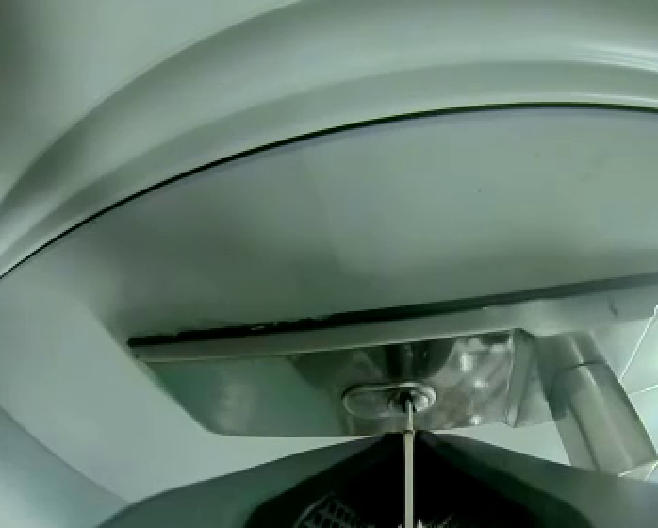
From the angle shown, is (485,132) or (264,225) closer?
(485,132)

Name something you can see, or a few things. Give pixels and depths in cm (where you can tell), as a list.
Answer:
- cylinder (600, 410): 6.2 cm
- key (408, 489)

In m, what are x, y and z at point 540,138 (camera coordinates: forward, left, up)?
(0.058, -0.052, 0.035)

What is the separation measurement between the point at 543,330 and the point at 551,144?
0.187 feet

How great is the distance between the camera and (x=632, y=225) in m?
0.06

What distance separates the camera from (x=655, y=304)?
0.06 m

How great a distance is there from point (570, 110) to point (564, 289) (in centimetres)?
5.9

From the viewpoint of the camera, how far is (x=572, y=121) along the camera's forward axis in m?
0.05

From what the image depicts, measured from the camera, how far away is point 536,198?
0.07m

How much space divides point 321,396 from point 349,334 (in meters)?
0.04

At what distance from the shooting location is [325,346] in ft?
0.31

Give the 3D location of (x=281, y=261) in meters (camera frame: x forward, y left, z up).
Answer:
(0.094, 0.015, 0.001)

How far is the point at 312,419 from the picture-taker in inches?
4.92

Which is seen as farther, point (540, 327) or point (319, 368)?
point (319, 368)

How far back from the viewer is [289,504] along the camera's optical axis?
2.19 inches

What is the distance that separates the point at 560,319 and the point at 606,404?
0.04 meters

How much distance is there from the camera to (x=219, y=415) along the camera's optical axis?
0.449 feet
